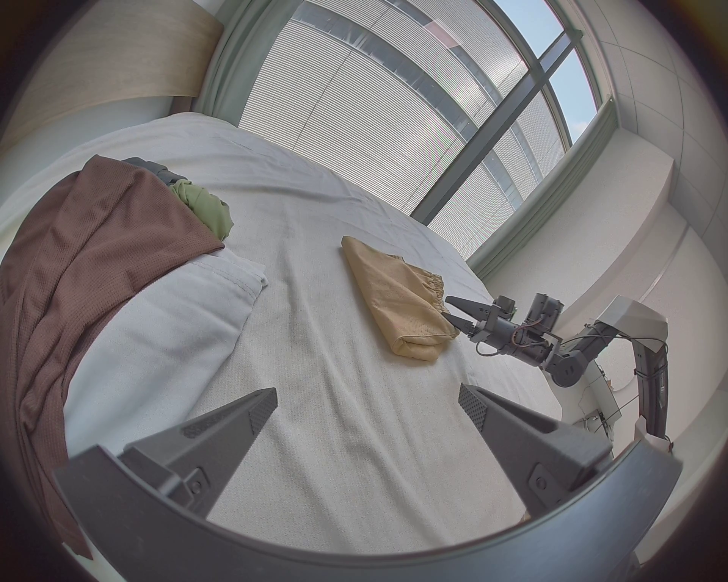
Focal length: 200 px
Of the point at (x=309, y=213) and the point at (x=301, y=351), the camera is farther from the point at (x=309, y=213).
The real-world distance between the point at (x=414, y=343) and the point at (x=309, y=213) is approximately 36.7 centimeters.
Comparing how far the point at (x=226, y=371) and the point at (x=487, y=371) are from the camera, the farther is the point at (x=487, y=371).
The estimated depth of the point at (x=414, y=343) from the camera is 30.8 centimeters.
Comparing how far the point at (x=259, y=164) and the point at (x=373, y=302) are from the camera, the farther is the point at (x=259, y=164).
